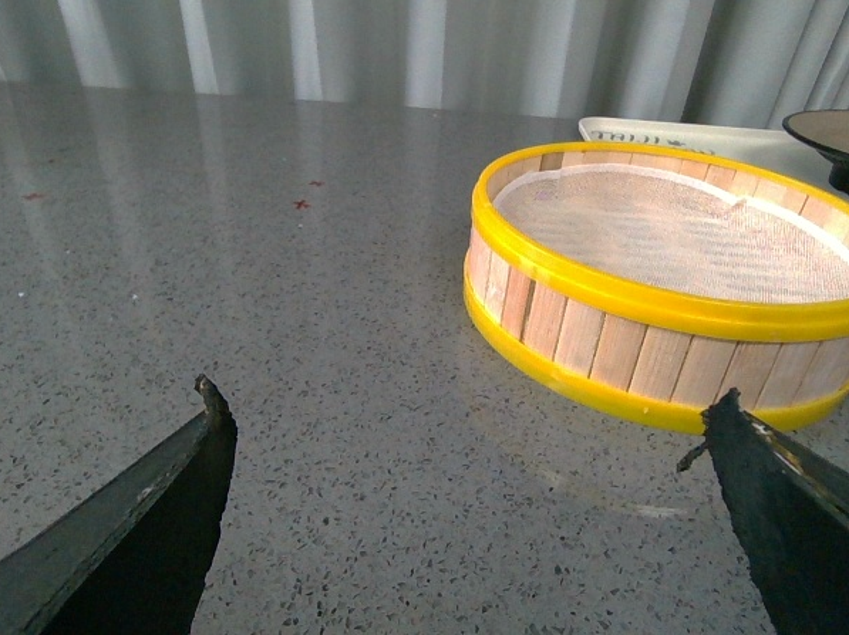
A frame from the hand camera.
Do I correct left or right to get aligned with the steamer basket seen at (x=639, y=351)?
Right.

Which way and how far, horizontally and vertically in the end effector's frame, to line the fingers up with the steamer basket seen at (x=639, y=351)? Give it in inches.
3.4 inches right / 2.7 inches down.

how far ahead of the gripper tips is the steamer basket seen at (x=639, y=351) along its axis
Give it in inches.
4.7 inches.

